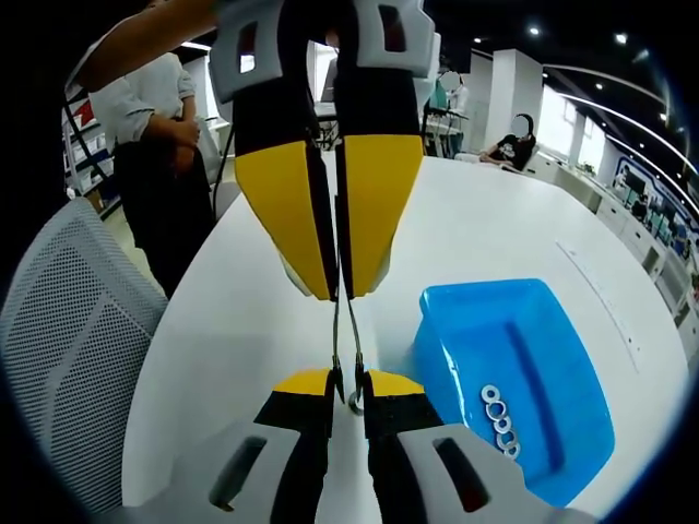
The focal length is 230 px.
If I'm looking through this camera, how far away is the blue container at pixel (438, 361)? 115 mm
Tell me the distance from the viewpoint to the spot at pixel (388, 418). 65 mm
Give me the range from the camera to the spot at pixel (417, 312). 192 mm
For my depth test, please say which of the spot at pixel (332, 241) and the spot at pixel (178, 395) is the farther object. The spot at pixel (178, 395)
